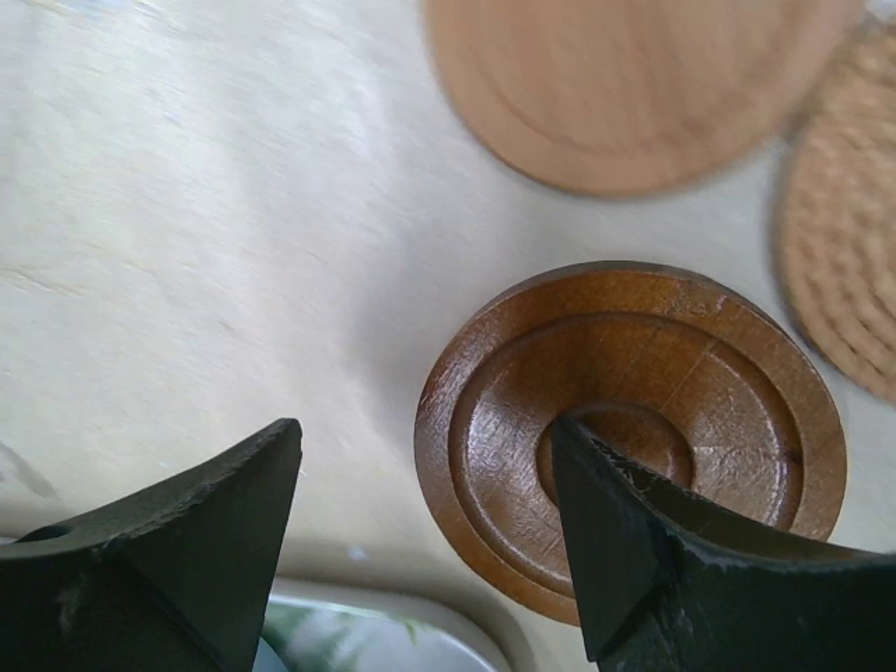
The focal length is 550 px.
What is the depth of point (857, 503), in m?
0.14
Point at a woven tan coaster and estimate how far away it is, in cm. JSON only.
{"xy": [837, 213], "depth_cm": 11.5}
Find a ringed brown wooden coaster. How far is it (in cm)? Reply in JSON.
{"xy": [669, 364], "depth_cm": 12.9}
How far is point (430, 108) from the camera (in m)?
0.14
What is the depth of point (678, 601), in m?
0.07
